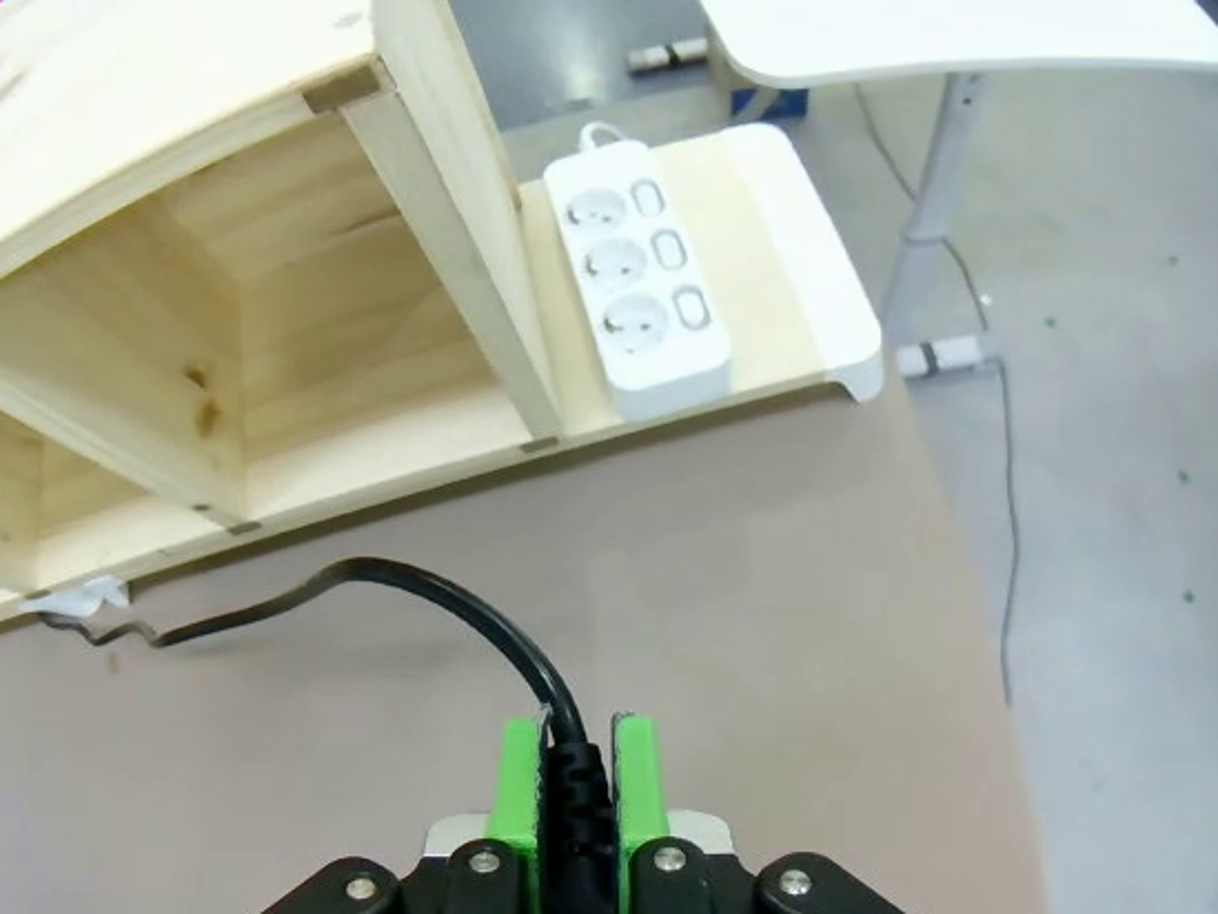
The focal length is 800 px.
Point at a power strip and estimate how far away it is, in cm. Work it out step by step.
Location: (651, 265)
Opposite edges: (578, 285), (688, 251)
Size in the image = sqrt((688 - 578)^2 + (285 - 251)^2) = 115 px
Physical size ≈ 6.7 cm
Distance = focal length * physical size / size in the image = 800 * 6.7 / 115 = 46.6 cm
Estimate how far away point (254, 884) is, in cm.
47.7
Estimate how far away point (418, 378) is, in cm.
46.6
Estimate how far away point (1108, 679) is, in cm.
118.9
